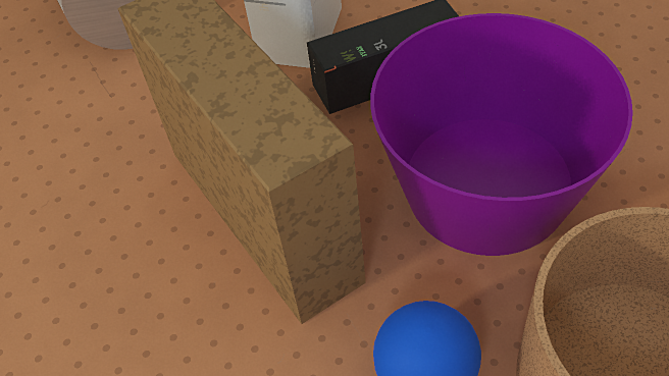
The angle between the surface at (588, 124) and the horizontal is 76 degrees.
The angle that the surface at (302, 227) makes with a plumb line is 0 degrees.
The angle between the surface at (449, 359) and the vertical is 54 degrees.
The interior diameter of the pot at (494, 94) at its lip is 10 cm.
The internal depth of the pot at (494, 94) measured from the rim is 5 cm.
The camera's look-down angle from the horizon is 52 degrees.
